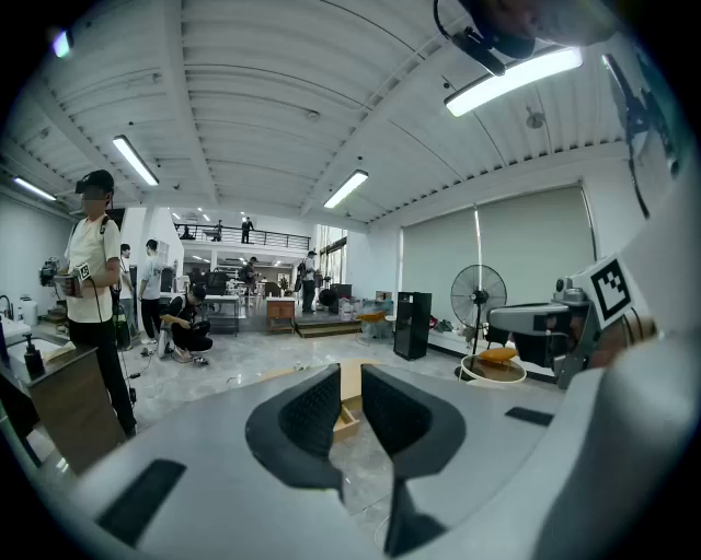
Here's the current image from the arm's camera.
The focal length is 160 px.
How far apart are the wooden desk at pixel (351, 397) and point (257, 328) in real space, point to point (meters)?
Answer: Just about 3.24 m.
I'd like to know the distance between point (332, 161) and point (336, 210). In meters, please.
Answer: Somewhere around 1.79 m.
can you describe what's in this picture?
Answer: it's a fisheye view past a gripper's dark jaws into a bright, high-ceilinged workspace, with several people standing or crouching, a big fan, desks and an upper level with a railing at the back.
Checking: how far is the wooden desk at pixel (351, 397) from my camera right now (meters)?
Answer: Estimated at 0.88 m.
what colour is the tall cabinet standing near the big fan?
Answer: the cabinet is black.
